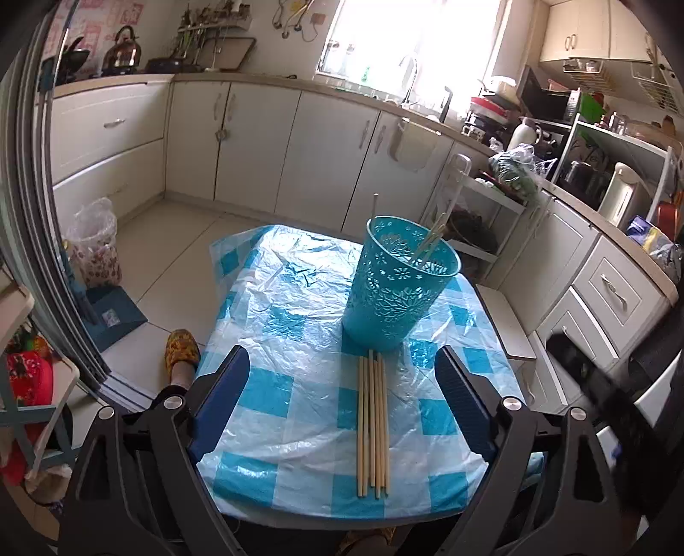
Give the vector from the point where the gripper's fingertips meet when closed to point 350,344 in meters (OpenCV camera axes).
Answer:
(0.014, 0.060, 0.235)

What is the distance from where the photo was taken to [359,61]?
4.175 feet

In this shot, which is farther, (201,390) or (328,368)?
(328,368)

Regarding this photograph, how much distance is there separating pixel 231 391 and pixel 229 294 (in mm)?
305

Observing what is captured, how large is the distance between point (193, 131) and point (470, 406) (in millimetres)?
1525

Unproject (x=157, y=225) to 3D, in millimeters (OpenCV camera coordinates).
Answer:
(-955, -274, 1116)

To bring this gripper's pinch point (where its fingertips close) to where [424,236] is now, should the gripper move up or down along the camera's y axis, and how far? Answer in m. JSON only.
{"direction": "up", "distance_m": 0.096}

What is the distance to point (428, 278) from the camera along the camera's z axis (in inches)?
10.75

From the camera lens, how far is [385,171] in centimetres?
116.6

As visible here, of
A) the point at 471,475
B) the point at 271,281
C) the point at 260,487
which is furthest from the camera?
the point at 271,281

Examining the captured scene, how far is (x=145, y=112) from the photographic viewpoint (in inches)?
32.41

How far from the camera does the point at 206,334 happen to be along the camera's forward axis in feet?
2.533

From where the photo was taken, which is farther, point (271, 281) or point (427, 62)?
point (427, 62)

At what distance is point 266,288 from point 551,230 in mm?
1033

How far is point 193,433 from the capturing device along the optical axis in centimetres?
6.1

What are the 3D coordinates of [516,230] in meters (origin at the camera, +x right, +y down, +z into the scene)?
(0.806, -0.217, 1.000)

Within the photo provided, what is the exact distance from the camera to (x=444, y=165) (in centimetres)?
110.7

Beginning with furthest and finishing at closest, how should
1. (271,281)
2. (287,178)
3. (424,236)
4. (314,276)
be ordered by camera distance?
(287,178) → (314,276) → (271,281) → (424,236)

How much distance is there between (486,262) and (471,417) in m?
1.292

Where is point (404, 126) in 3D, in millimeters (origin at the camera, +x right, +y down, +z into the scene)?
(261, -617, 927)

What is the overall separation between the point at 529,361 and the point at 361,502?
0.834m

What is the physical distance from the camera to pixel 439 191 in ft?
3.810

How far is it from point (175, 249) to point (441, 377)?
1233 mm

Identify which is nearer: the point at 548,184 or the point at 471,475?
the point at 471,475

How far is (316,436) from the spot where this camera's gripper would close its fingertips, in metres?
0.177

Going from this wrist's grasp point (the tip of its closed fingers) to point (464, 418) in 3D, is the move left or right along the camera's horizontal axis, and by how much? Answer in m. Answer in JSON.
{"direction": "right", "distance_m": 0.047}

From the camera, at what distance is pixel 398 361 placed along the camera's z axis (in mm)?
363
